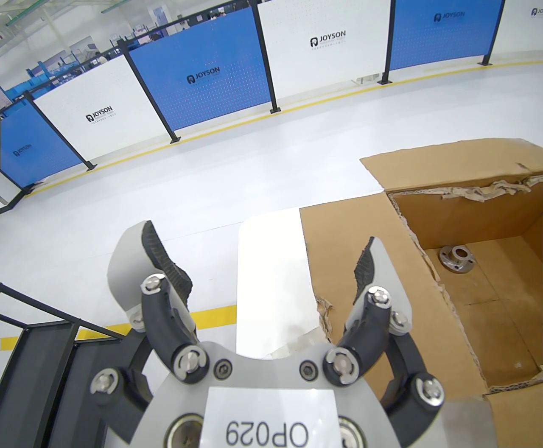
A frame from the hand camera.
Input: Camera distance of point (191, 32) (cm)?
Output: 202.5
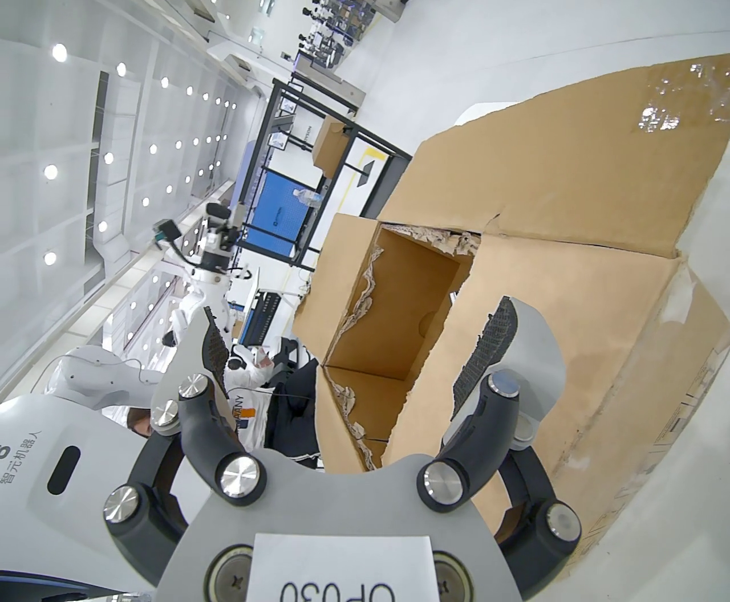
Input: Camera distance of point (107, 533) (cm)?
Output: 35.5
